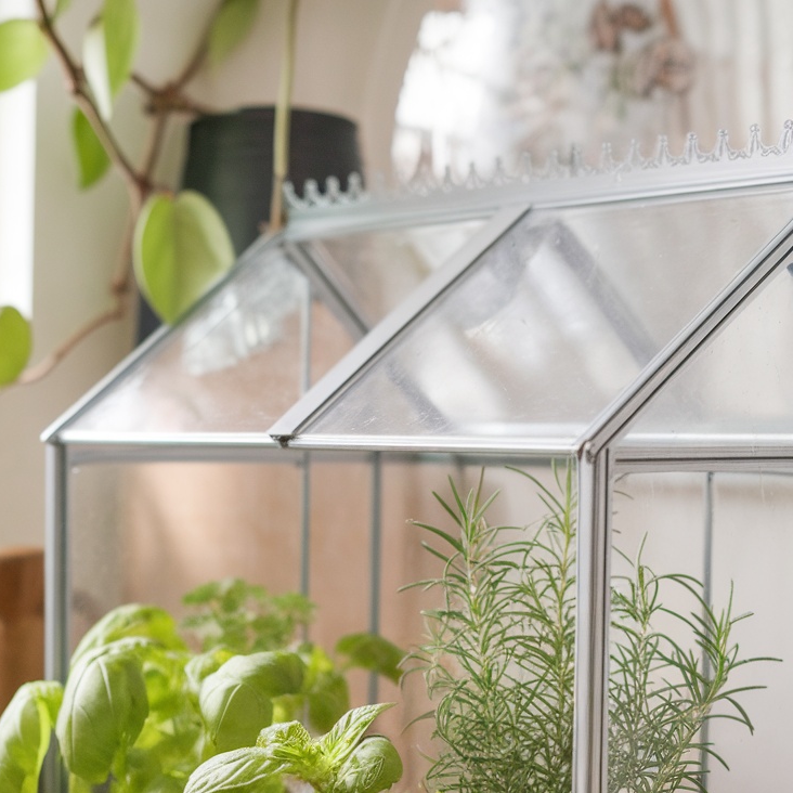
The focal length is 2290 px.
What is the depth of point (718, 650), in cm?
111.2
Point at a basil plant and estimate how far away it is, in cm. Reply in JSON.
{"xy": [133, 736], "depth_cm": 118.8}
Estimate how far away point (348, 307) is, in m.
1.42
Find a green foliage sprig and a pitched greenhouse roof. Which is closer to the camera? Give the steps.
Green foliage sprig: pixel (534, 687), depth: about 113.6 cm
Pitched greenhouse roof: pixel (261, 338), depth: about 137.8 cm
Depths: 113.6 < 137.8
Answer: green foliage sprig
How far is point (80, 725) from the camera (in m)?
1.17
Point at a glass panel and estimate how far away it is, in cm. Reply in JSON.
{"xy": [224, 360], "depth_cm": 135.8}
